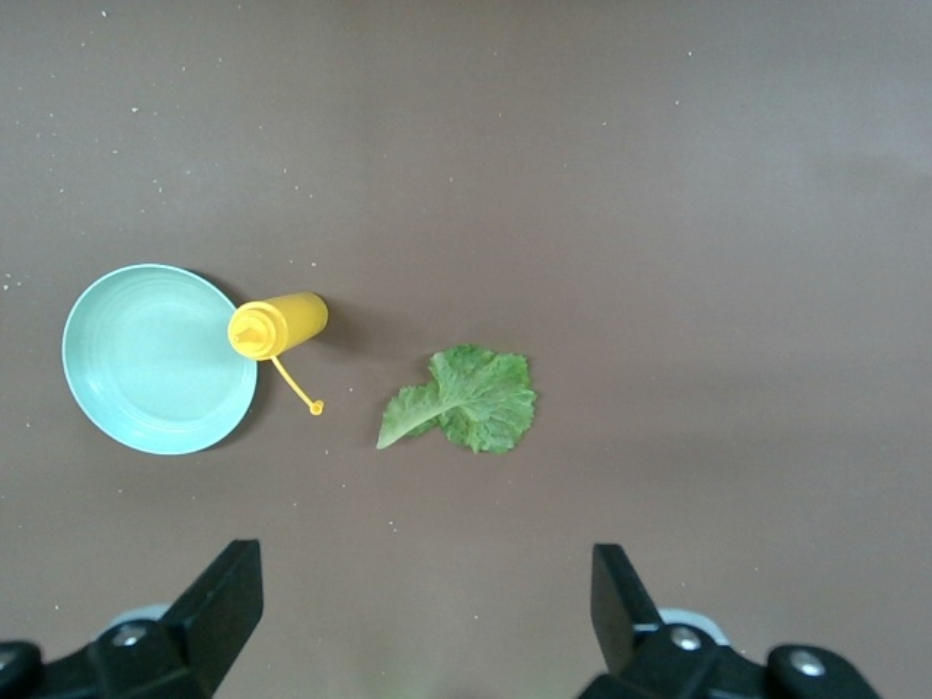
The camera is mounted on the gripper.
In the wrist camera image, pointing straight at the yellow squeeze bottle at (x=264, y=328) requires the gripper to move up.
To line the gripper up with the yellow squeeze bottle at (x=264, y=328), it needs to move 147 mm to the left.
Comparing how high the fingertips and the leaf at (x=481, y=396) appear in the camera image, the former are lower.
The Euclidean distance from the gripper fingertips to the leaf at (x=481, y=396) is 421 mm.
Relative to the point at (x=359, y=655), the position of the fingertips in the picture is higher.
